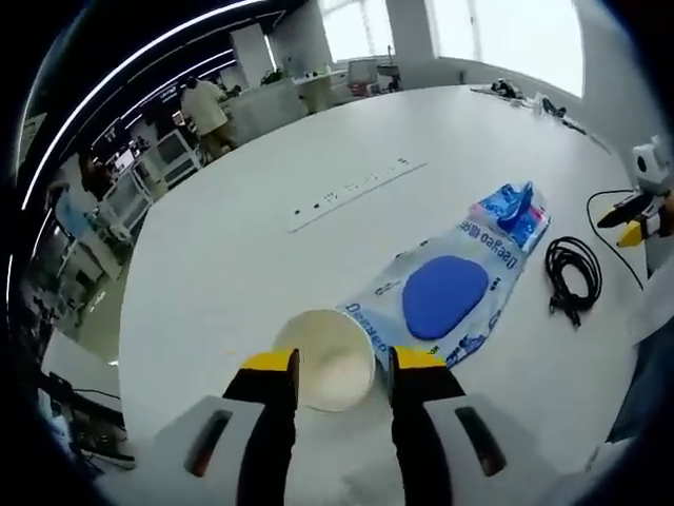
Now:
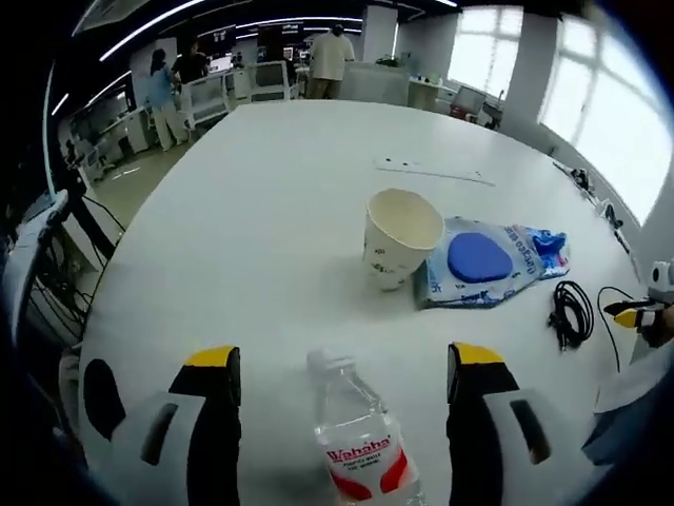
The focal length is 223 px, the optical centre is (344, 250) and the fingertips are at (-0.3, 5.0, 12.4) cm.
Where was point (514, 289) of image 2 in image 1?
[499, 308]
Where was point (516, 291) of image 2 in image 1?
[502, 307]
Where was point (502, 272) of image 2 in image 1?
[478, 292]
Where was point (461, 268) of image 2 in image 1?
[427, 327]
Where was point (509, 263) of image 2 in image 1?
[481, 273]
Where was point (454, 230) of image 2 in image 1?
[402, 275]
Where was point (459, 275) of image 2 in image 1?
[427, 337]
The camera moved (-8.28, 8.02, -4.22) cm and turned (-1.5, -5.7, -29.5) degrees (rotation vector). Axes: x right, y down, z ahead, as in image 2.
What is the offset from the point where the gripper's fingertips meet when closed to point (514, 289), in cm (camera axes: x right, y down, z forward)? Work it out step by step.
In image 1: (499, 308)
Lens distortion: too large to triangulate
Depth ≈ 21.6 cm
Right of the camera ≈ 21.3 cm
Down from the camera ≈ 4.9 cm
Offset = (right, down, depth) - fingertips = (21.3, 4.9, 21.6) - (-0.3, 5.0, 12.4) = (21.6, -0.1, 9.2) cm
Would closing now pinch that exact spot? no
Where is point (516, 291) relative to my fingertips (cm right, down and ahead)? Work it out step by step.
In image 1: (502, 307)
Lens distortion: too large to triangulate
Depth ≈ 21.7 cm
Right of the camera ≈ 21.8 cm
Down from the camera ≈ 5.2 cm
Offset = (right, down, depth) - fingertips = (21.8, 5.2, 21.7) - (-0.3, 5.0, 12.4) = (22.1, 0.2, 9.3) cm
Would closing now pinch that exact spot? no
